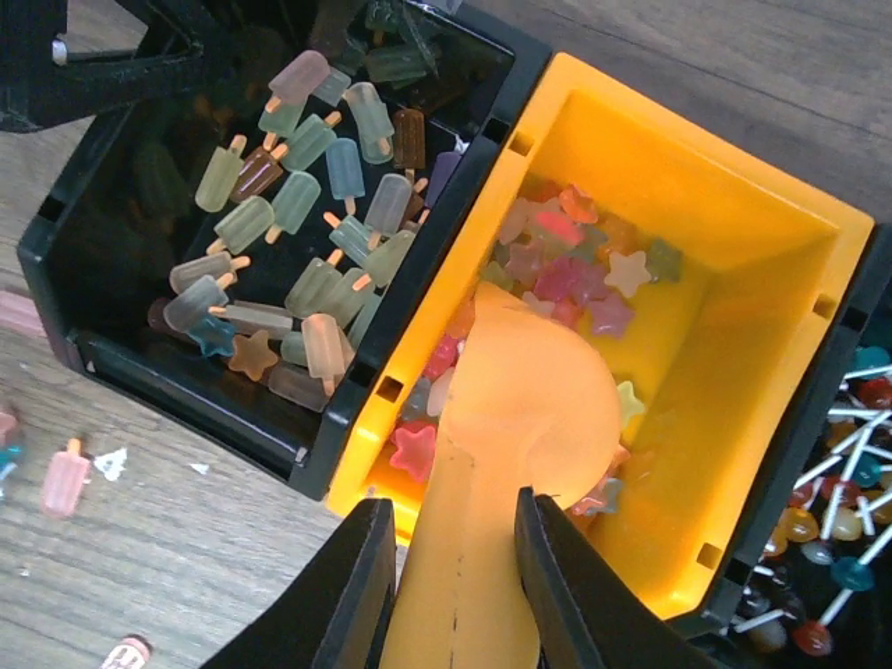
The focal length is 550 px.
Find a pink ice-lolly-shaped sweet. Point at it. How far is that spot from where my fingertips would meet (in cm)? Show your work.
Where the fingertips would meet: at (452, 530), depth: about 9.5 cm
Pink ice-lolly-shaped sweet: at (66, 474), depth: about 23.9 cm
Ahead = object depth - fingertip depth = 23.9 - 9.5 = 14.4 cm
Right of the fingertips: about -16.9 cm
Down from the fingertips: about 2.8 cm
Total distance = sqrt(ahead^2 + right^2 + down^2) = sqrt(14.4^2 + (-16.9)^2 + 2.8^2) = 22.4 cm
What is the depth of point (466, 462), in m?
0.116
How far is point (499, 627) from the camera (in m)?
0.082
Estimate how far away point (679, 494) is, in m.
0.187
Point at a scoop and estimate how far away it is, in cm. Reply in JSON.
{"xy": [531, 414], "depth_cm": 13.7}
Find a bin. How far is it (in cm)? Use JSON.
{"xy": [719, 344], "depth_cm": 21.2}
